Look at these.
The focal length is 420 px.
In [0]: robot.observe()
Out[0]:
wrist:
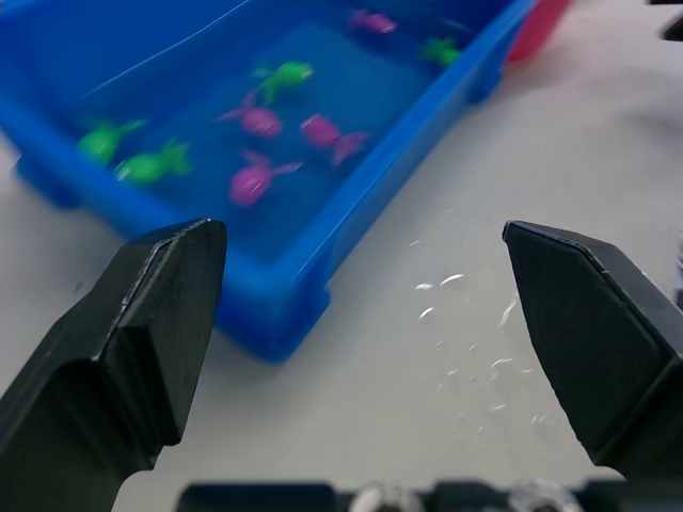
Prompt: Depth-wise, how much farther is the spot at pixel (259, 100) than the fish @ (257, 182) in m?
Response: 0.038 m.

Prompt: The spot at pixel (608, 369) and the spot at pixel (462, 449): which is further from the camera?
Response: The spot at pixel (462, 449).

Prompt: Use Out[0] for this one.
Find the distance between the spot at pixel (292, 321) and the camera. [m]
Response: 0.180 m.

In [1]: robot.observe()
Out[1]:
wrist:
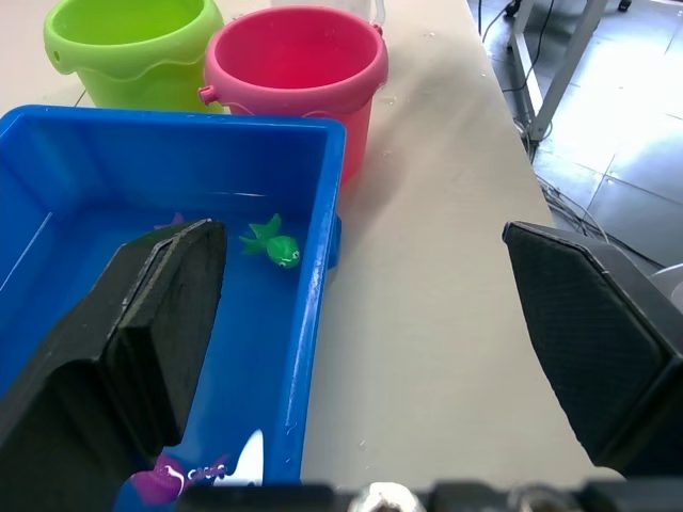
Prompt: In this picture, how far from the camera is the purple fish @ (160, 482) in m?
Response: 0.175 m.

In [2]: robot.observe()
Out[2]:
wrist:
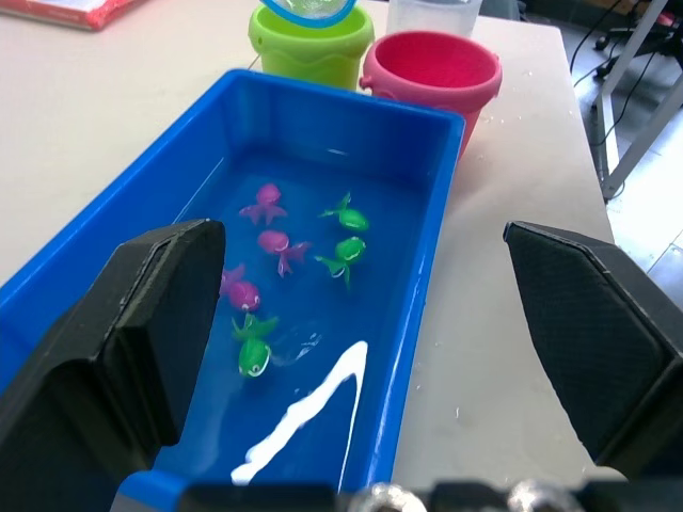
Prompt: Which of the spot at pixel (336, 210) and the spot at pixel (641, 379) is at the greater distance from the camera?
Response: The spot at pixel (336, 210).

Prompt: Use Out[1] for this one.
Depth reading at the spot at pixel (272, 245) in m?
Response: 0.246 m.

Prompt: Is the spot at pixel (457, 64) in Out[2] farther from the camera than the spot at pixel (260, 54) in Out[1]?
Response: Yes.

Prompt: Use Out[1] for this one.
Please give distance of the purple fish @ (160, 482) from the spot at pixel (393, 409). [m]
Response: 0.109 m.

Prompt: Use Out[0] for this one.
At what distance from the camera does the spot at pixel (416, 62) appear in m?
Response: 0.302 m.

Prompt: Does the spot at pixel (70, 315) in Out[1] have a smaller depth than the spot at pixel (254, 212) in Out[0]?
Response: Yes.

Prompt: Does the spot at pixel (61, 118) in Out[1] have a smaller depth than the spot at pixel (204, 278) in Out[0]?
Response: No.

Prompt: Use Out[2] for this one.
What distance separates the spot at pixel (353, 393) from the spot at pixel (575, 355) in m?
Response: 0.176 m.

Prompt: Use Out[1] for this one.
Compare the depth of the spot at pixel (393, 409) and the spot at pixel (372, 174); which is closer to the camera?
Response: The spot at pixel (393, 409).

